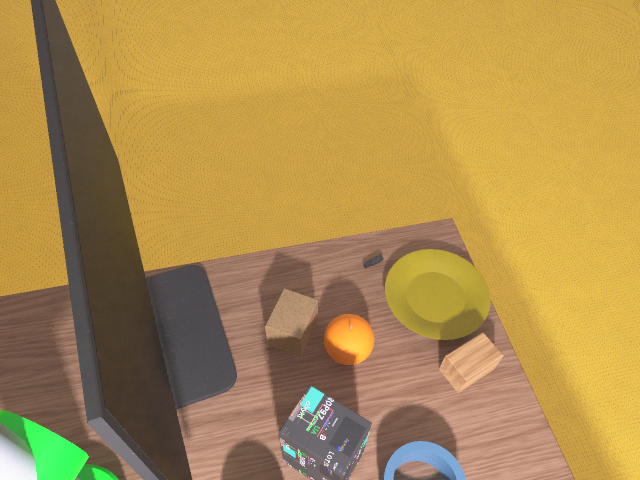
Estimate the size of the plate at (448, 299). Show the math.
Actual span ≈ 15.8 cm
Edges: (390, 271), (485, 318)
Span in pixels = sqrt((485 - 390)^2 + (318 - 271)^2) = 106 px
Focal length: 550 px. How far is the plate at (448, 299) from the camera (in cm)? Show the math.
Distance from the camera = focal length * actual span / span in pixels = 550 * 15.8 / 106 = 82.0 cm
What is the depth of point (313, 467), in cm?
63.6
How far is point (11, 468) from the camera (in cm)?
43.2
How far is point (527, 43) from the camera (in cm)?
246.8
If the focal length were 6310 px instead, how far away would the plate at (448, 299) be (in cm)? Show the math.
Distance from the camera = focal length * actual span / span in pixels = 6310 * 15.8 / 106 = 940.5 cm
